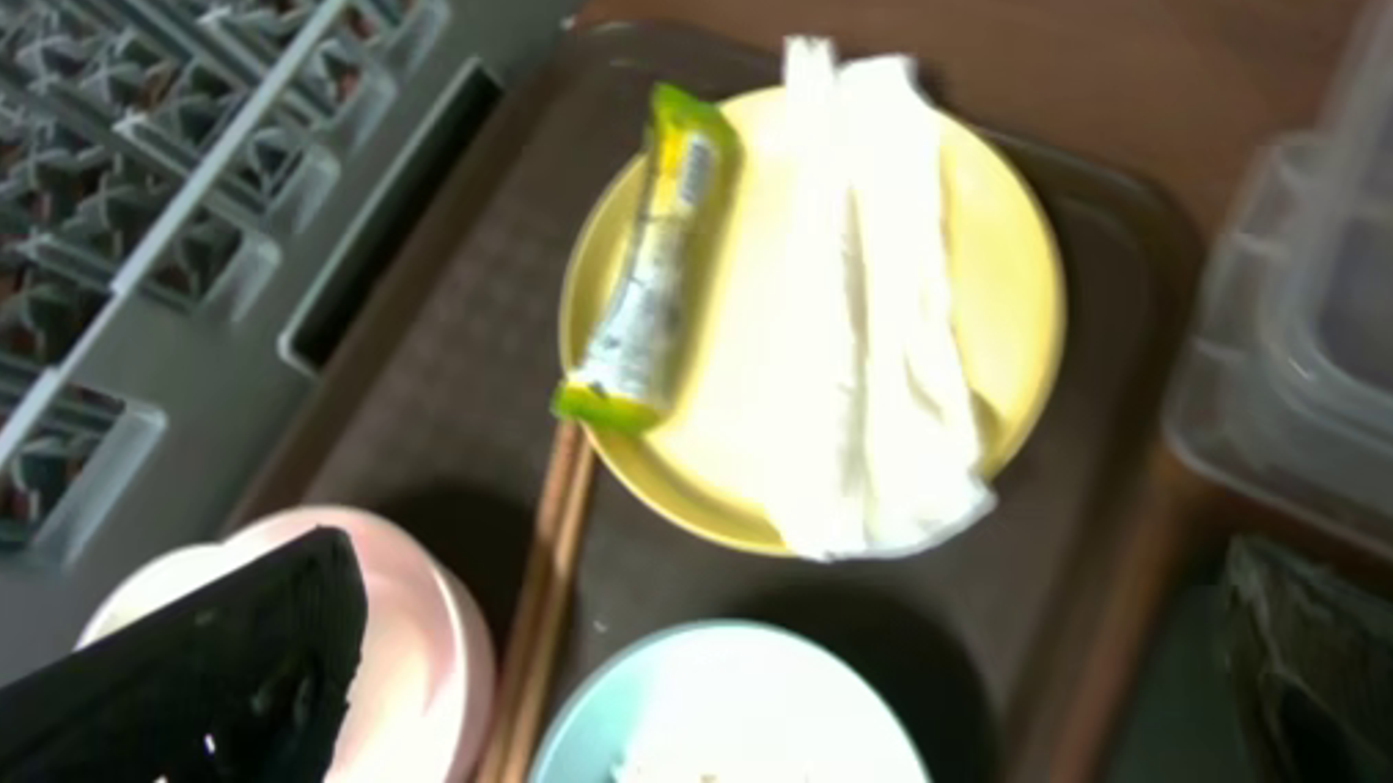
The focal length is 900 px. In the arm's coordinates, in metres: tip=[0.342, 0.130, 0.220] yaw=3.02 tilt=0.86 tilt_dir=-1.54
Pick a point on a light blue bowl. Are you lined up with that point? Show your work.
Light blue bowl: at (721, 696)
Going straight down, the gripper lands at: (898, 659)
Error right in the image ≈ -0.057 m
Error up in the image ≈ -0.012 m
Image right, in the arm's axes = (cos(yaw), sin(yaw)) = (cos(3.02), sin(3.02)) = (-0.993, 0.121)
Image up, in the arm's axes = (-sin(yaw), cos(yaw)) = (-0.121, -0.993)
Move = error right * image right + error up * image up = -0.057 * (-0.993, 0.121) + (-0.012) * (-0.121, -0.993) = (0.058, 0.005) m
New position = tip + move = (0.342, 0.130) + (0.058, 0.005) = (0.400, 0.135) m
Length of the move = sqrt(0.058^2 + 0.005^2) = 0.058 m
Lined up (within 0.02 m)? 0.058 >= 0.02, so no
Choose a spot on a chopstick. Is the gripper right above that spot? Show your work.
Chopstick: at (545, 594)
Going straight down, the gripper lands at: (898, 659)
Error right in the image ≈ -0.126 m
Error up in the image ≈ 0.021 m
Image right, in the arm's axes = (cos(yaw), sin(yaw)) = (cos(3.02), sin(3.02)) = (-0.993, 0.121)
Image up, in the arm's axes = (-sin(yaw), cos(yaw)) = (-0.121, -0.993)
Move = error right * image right + error up * image up = -0.126 * (-0.993, 0.121) + 0.021 * (-0.121, -0.993) = (0.123, -0.036) m
New position = tip + move = (0.342, 0.130) + (0.123, -0.036) = (0.465, 0.094) m
Length of the move = sqrt(0.123^2 + (-0.036)^2) = 0.128 m
Lined up (within 0.02 m)? 0.128 >= 0.02, so no
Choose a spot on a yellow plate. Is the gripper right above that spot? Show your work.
Yellow plate: at (685, 465)
Going straight down, the gripper lands at: (898, 659)
Error right in the image ≈ -0.076 m
Error up in the image ≈ 0.066 m
Image right, in the arm's axes = (cos(yaw), sin(yaw)) = (cos(3.02), sin(3.02)) = (-0.993, 0.121)
Image up, in the arm's axes = (-sin(yaw), cos(yaw)) = (-0.121, -0.993)
Move = error right * image right + error up * image up = -0.076 * (-0.993, 0.121) + 0.066 * (-0.121, -0.993) = (0.067, -0.075) m
New position = tip + move = (0.342, 0.130) + (0.067, -0.075) = (0.409, 0.055) m
Length of the move = sqrt(0.067^2 + (-0.075)^2) = 0.101 m
Lined up (within 0.02 m)? 0.101 >= 0.02, so no
